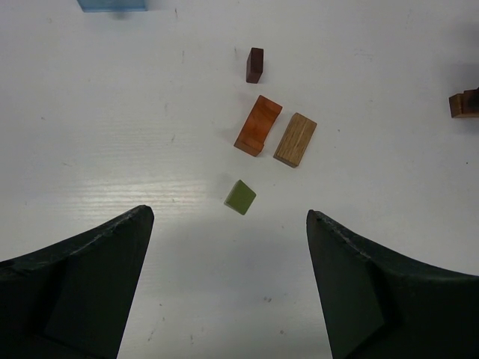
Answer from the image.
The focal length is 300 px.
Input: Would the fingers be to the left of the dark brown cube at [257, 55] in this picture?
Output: Yes.
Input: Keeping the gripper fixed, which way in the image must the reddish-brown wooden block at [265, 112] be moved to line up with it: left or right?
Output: Left.
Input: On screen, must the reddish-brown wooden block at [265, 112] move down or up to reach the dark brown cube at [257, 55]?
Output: Up.
